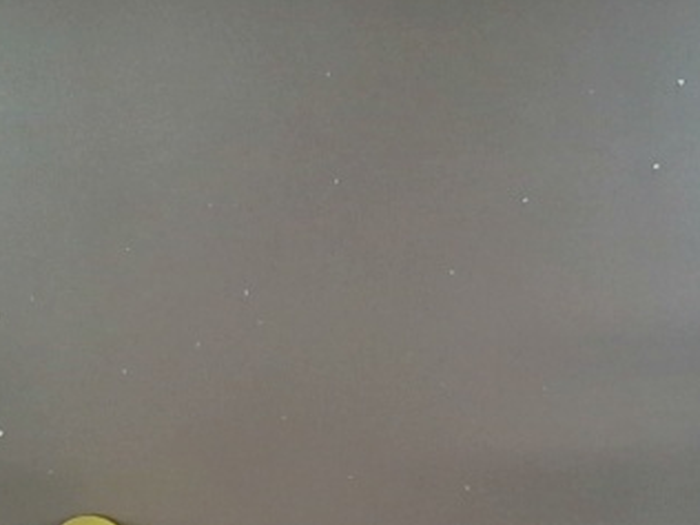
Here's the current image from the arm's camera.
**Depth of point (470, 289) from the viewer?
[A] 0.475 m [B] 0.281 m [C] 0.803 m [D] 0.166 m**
A

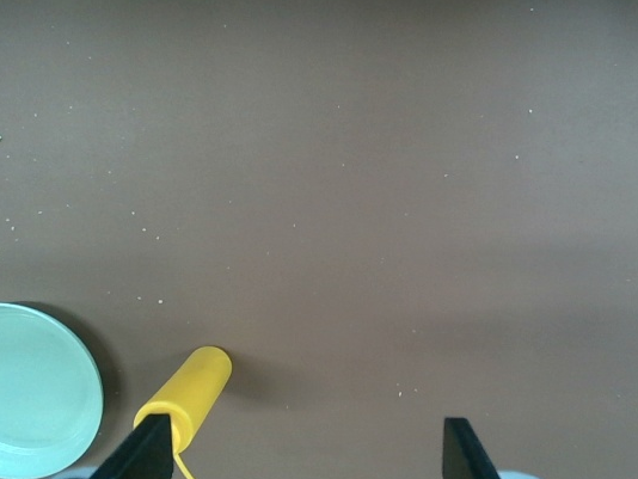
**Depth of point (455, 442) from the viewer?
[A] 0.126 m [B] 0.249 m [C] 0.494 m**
A

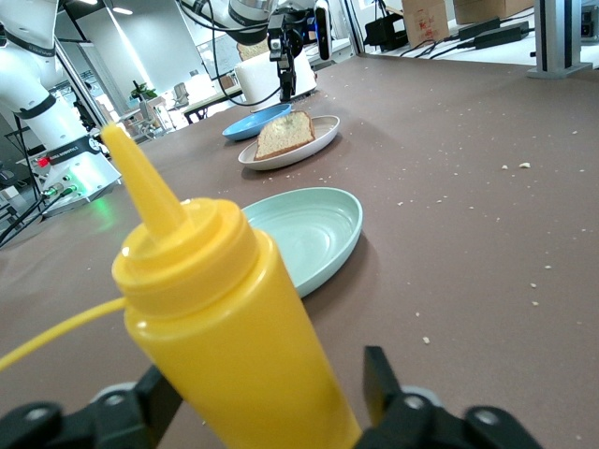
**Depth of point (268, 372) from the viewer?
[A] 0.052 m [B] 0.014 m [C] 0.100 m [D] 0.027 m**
C

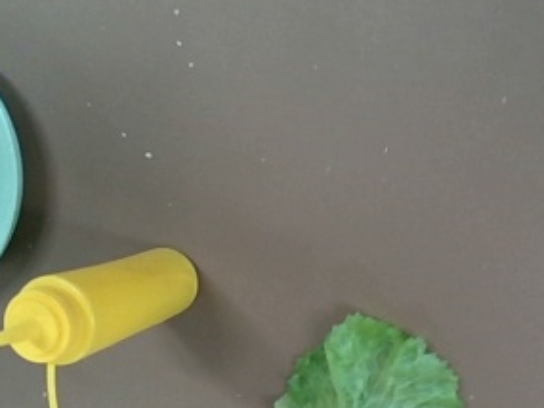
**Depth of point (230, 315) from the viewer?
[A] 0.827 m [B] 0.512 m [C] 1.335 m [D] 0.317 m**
B

